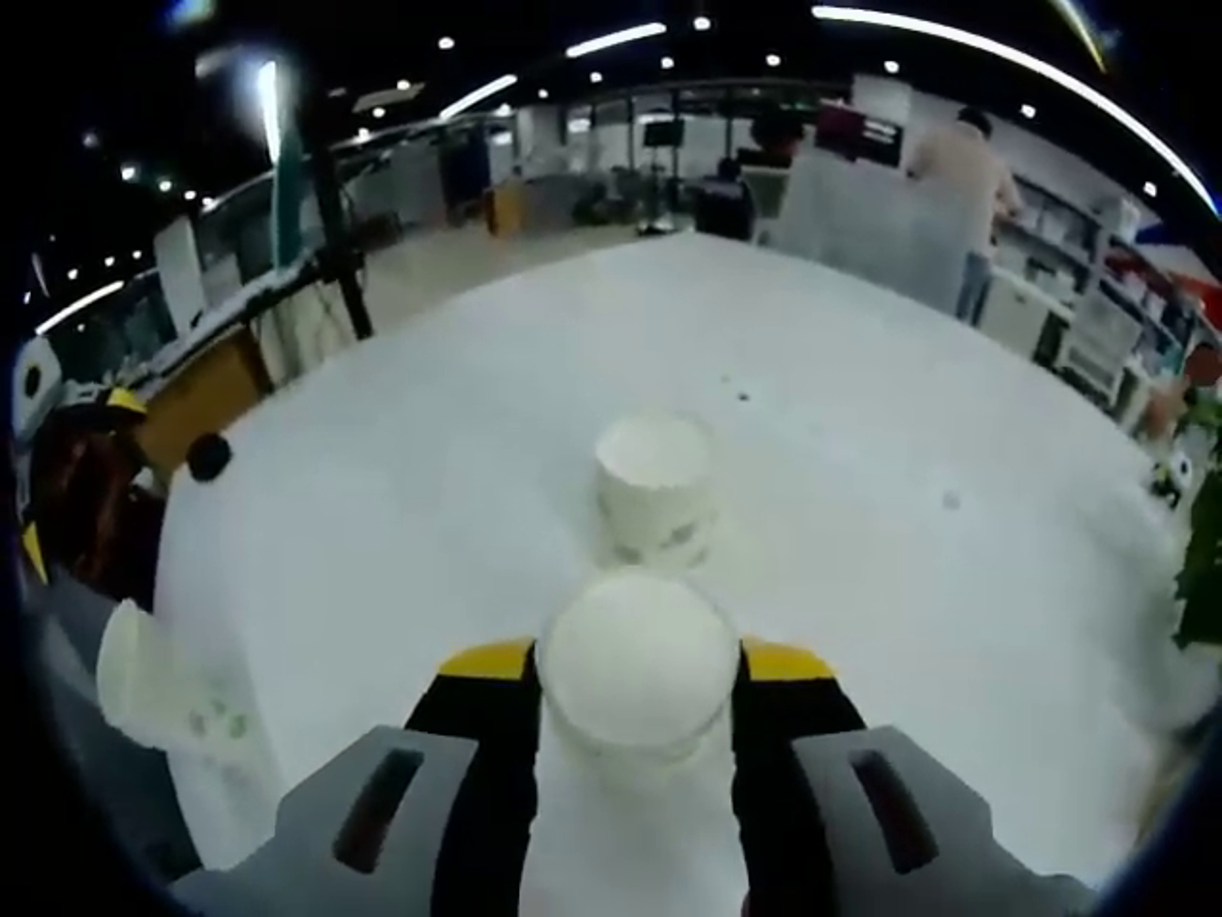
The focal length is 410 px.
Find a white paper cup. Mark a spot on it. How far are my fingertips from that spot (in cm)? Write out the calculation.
Where the fingertips would meet: at (664, 631), depth ≈ 12.8 cm
White paper cup: at (655, 457), depth ≈ 16.4 cm
Ahead = object depth - fingertip depth = 16.4 - 12.8 = 3.6 cm
Right of the fingertips ≈ -0.1 cm
Down from the fingertips ≈ -5.9 cm
Total distance = sqrt(ahead^2 + right^2 + down^2) = sqrt(3.6^2 + (-0.1)^2 + (-5.9)^2) = 6.9 cm
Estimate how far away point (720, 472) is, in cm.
27.2
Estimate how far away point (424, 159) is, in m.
3.72
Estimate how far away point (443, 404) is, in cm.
34.6
